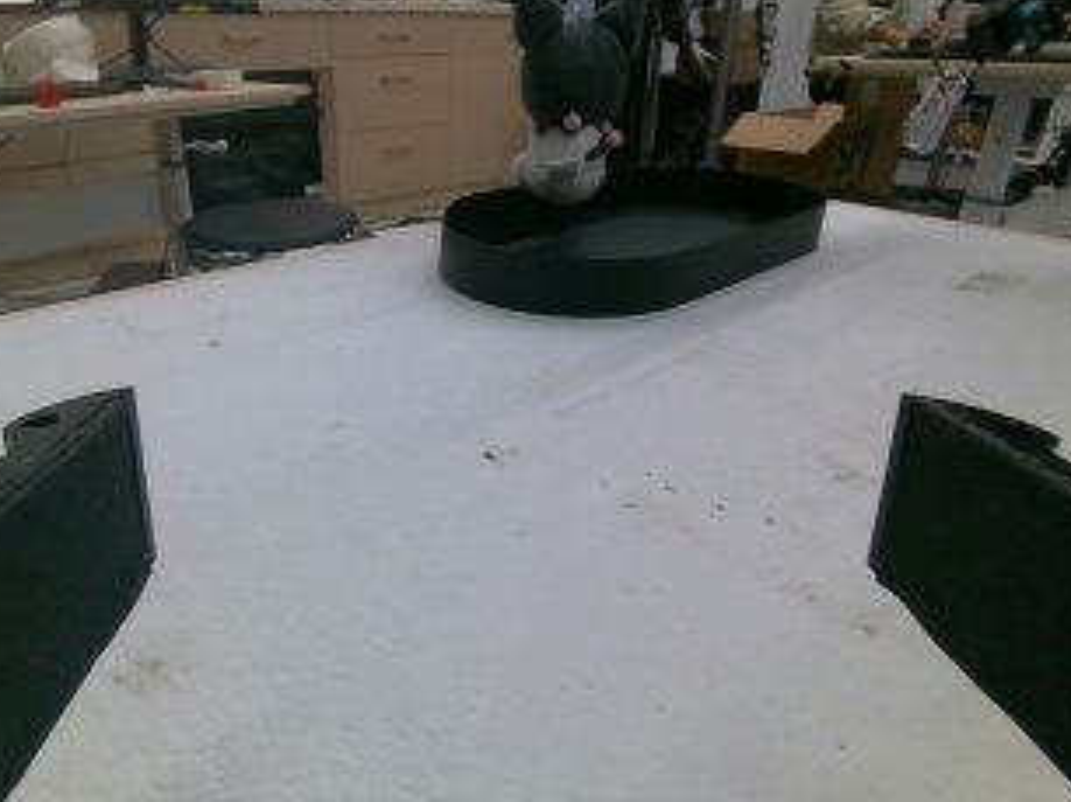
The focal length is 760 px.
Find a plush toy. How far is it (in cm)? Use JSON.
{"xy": [579, 50], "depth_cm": 46.8}
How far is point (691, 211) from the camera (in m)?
0.579
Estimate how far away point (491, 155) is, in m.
3.291
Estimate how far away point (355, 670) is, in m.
0.175
